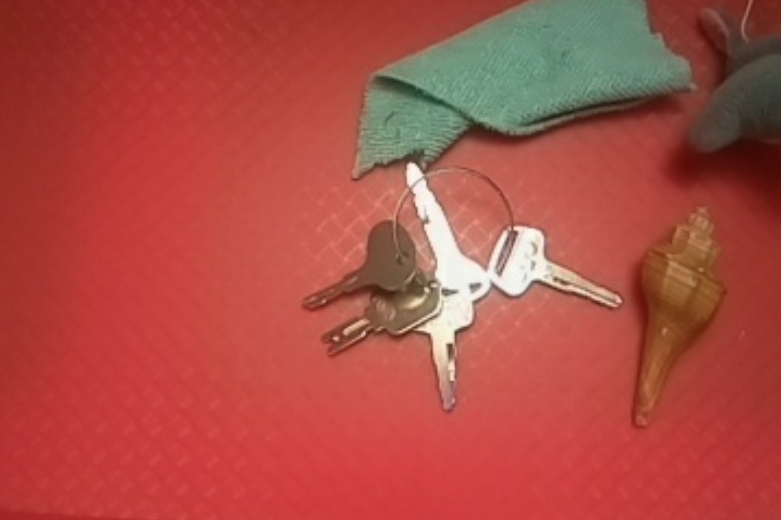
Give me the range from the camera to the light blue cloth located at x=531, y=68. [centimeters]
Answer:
29.3
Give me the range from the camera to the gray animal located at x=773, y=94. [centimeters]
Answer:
25.8
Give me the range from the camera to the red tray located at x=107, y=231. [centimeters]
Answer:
29.4
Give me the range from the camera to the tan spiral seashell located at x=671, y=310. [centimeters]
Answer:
27.6
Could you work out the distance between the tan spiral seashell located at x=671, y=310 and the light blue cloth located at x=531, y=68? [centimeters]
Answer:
11.4
